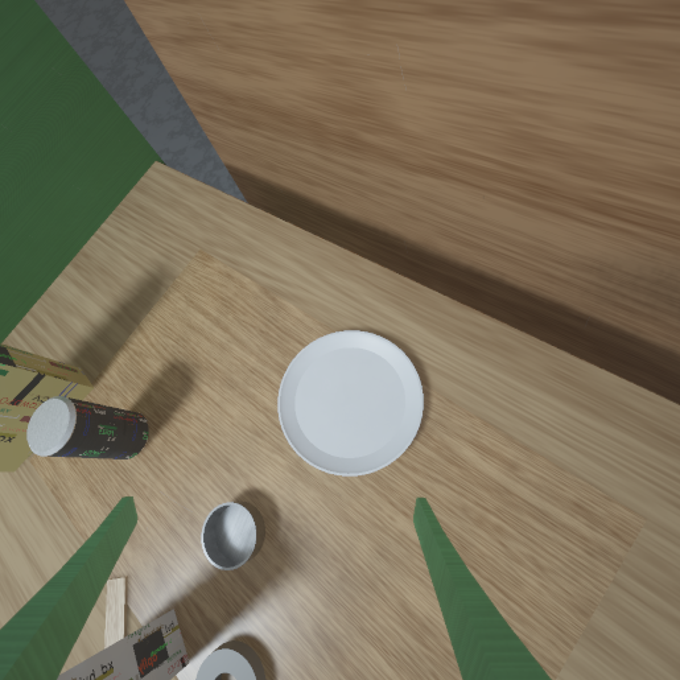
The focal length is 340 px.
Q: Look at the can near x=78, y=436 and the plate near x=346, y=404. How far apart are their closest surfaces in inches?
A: ~7.7 inches
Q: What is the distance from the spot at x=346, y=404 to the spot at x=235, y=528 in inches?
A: ~7.7 inches
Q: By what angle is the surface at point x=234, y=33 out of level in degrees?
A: ~90 degrees
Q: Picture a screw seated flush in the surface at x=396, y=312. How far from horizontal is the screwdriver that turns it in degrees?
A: ~90 degrees
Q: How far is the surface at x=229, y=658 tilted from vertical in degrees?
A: ~89 degrees
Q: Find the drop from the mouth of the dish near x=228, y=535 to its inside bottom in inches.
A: ~0.9 inches
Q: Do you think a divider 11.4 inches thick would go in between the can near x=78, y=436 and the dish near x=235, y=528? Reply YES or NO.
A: NO
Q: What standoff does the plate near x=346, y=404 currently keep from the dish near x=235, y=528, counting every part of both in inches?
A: ~3.2 inches
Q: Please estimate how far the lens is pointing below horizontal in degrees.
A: ~66 degrees
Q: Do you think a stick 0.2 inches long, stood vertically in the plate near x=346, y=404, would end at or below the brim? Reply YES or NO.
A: YES
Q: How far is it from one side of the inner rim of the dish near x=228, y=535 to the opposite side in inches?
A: ~2.5 inches
